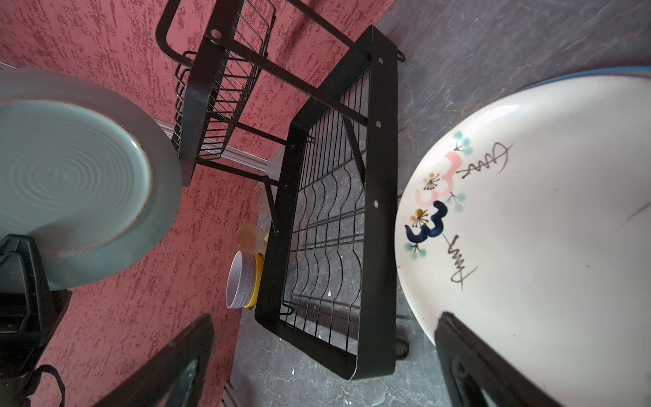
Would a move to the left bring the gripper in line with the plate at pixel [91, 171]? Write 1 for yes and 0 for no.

1

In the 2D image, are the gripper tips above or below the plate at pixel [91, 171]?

Below

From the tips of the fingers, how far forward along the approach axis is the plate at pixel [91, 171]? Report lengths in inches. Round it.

Approx. 6 inches

